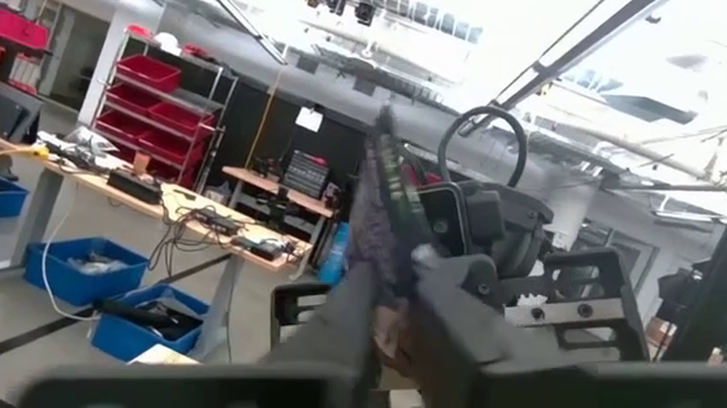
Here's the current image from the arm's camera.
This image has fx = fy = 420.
- How far into the scene is the point at 4,190, counting from the camera? Reply in plain English.
- The point at 4,190 has a depth from the camera of 2.69 metres.
- How far into the scene is the point at 678,70, counting from the camera? Reply in plain English.
- The point at 678,70 has a depth from the camera of 3.36 metres.
- How far into the scene is the point at 585,89, counting from the camera? Reply in plain English.
- The point at 585,89 has a depth from the camera of 3.81 metres.
- How far into the scene is the point at 345,102, counting from the camera? Reply in plain English.
- The point at 345,102 has a depth from the camera of 4.90 metres.
- How far into the scene is the point at 128,44, counting from the camera? Reply in plain English.
- The point at 128,44 has a depth from the camera of 4.75 metres.
- How far into the scene is the point at 289,355, counting from the camera? Reply in plain English.
- The point at 289,355 has a depth from the camera of 0.06 metres.
- What's the distance from my viewpoint to the point at 571,35? Reply in plain English.
- In this image, the depth of the point at 571,35 is roughly 2.25 metres.
